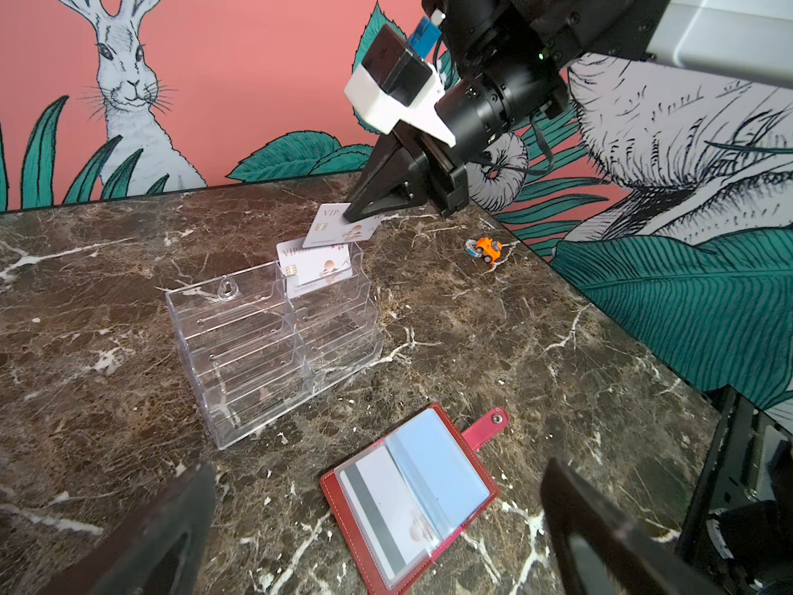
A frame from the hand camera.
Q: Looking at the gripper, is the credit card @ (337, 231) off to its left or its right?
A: left
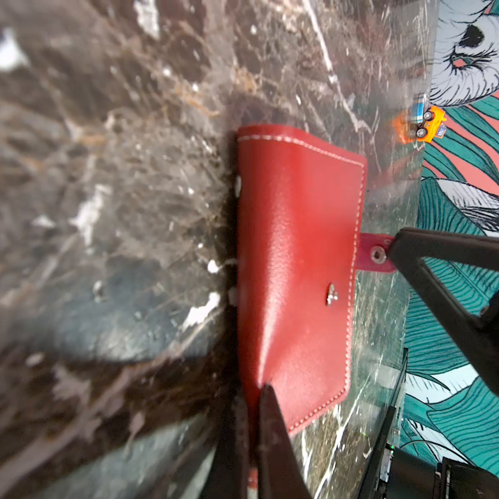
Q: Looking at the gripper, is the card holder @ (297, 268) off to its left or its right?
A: right
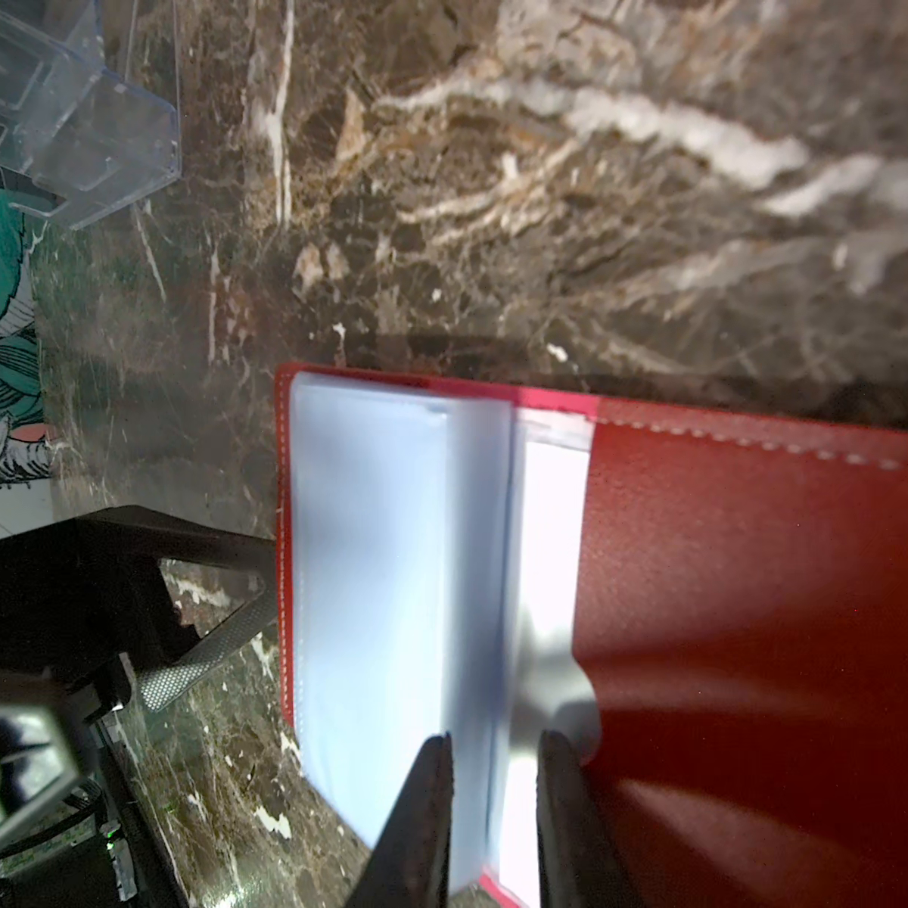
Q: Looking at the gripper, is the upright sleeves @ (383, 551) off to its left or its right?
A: left
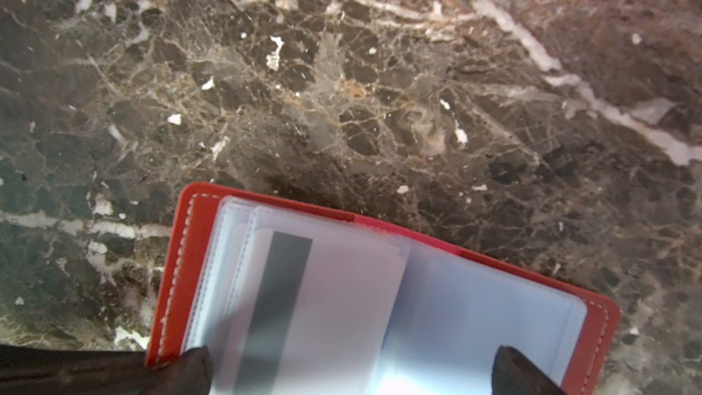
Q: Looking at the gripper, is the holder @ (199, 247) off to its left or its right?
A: left
